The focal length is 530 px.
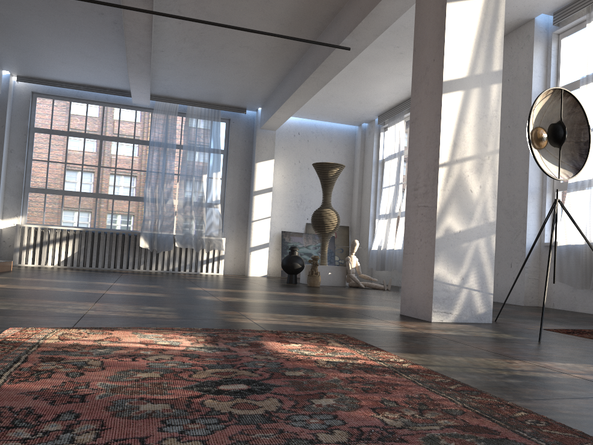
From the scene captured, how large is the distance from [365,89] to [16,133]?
7.48 metres

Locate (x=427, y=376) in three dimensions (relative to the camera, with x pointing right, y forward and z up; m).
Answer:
(0.54, 2.15, -0.63)

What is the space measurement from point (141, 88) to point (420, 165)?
740 centimetres

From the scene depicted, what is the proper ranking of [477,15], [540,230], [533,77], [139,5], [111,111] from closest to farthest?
1. [540,230]
2. [477,15]
3. [139,5]
4. [533,77]
5. [111,111]

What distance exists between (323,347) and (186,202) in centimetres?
995

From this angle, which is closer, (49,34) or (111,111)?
(49,34)

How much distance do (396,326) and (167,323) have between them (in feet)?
5.36

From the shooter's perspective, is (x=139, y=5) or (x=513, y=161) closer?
(x=139, y=5)

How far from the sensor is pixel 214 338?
2.74 metres

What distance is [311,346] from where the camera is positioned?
8.81 ft

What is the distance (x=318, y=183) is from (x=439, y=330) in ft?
32.6

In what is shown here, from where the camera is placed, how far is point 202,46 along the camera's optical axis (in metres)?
9.19

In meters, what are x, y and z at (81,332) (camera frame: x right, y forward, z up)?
(-1.08, 2.72, -0.55)

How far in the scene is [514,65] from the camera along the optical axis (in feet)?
25.1

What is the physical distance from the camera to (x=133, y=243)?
39.1ft

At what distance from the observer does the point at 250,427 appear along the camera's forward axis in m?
1.37

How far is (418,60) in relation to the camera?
4.93m

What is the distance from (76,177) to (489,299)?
10.1m

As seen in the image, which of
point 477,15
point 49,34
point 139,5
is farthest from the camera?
point 49,34

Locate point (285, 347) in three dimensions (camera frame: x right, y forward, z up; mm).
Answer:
(-55, 2611, -612)

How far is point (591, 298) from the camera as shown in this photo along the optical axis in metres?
6.22

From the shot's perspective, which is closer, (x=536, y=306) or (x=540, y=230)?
(x=540, y=230)

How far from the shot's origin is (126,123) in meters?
12.3
